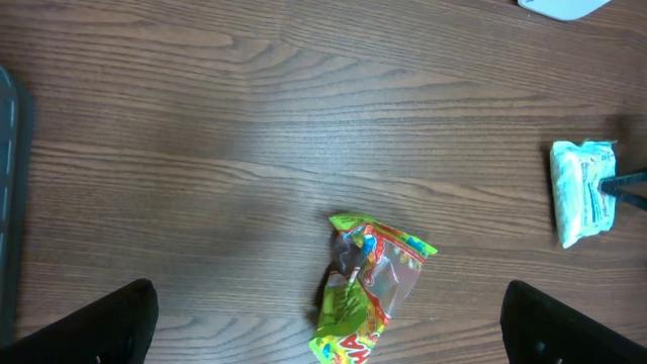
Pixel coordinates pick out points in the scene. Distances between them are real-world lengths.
Query: How far from point [66, 153] is point [324, 122]?
Result: approximately 24.5 centimetres
Query: Let me know the depth of point [507, 217].
Result: approximately 39.9 centimetres
Query: Can you tell me whether point [580, 274] or point [250, 213] is closer to the camera?
Result: point [250, 213]
